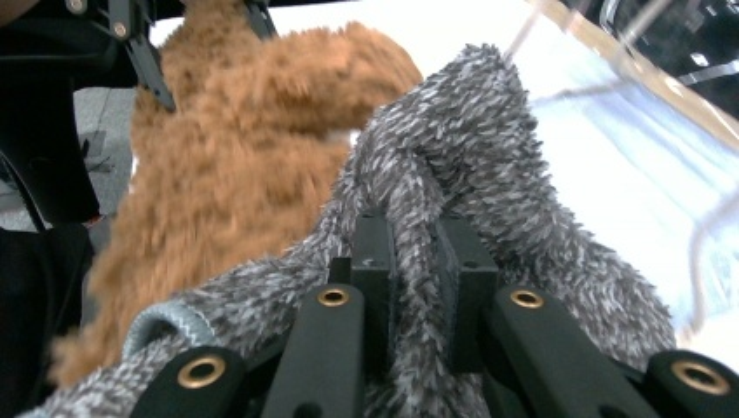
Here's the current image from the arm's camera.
the surface at (86,199) distance from viewpoint: 48.8 centimetres
the surface at (91,234) distance from viewpoint: 38.2 centimetres
the grey garment at pixel (471,157) distance from viewpoint: 9.6 centimetres
the surface at (410,380) distance from viewpoint: 7.2 centimetres
the surface at (112,94) distance from viewpoint: 150.4 centimetres
the surface at (654,182) distance from viewpoint: 30.7 centimetres
farther of the surface at (434,239) and the surface at (684,119): the surface at (684,119)
estimated 3D distance, the grey garment at pixel (471,157) to the surface at (434,239): 2.4 centimetres
